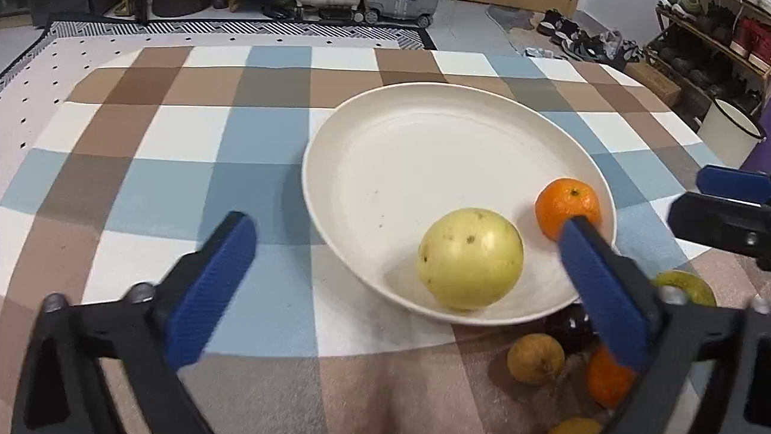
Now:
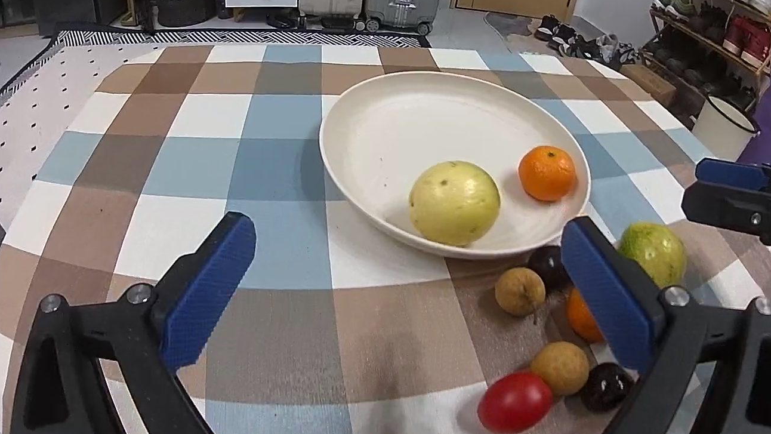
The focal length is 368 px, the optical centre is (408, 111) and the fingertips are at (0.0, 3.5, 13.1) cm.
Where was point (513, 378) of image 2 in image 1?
out of view
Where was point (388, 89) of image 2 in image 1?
[386, 104]
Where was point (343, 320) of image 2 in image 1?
[331, 393]
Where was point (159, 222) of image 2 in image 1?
[122, 266]
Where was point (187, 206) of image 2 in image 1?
[151, 246]
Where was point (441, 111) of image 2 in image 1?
[448, 130]
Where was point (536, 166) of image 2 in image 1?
[558, 207]
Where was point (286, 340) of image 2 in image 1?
[264, 416]
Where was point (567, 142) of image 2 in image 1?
[586, 167]
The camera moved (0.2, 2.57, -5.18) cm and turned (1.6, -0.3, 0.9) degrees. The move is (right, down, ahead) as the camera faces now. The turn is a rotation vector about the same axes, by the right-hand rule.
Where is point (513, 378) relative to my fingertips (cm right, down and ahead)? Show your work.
Match in image 1: out of view, so can't triangulate
Estimated depth: about 14.7 cm
Right of the camera: about 5.5 cm
Down from the camera: about 13.8 cm
Offset = (right, down, depth) - fingertips = (5.5, 13.8, 14.7) - (0.0, 3.5, 13.1) = (5.5, 10.3, 1.6) cm
Is that point where the fingertips would close? no
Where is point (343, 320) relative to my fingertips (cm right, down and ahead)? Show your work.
Match in image 1: (331, 393)
Lens distortion: too large to triangulate
Estimated depth: about 19.4 cm
Right of the camera: about -3.9 cm
Down from the camera: about 12.7 cm
Offset = (right, down, depth) - fingertips = (-3.9, 12.7, 19.4) - (0.0, 3.5, 13.1) = (-3.9, 9.2, 6.3) cm
Is that point where the fingertips would close? no
